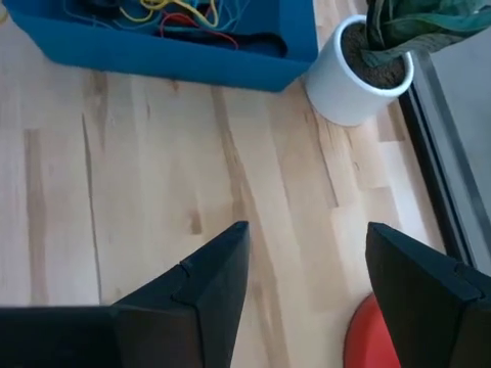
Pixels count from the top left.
gripper has to go left to reach the white plant pot near (347, 100)? Nope
wrist cam says up or down from the gripper axis for the white plant pot near (347, 100)? Head up to aim at the white plant pot near (347, 100).
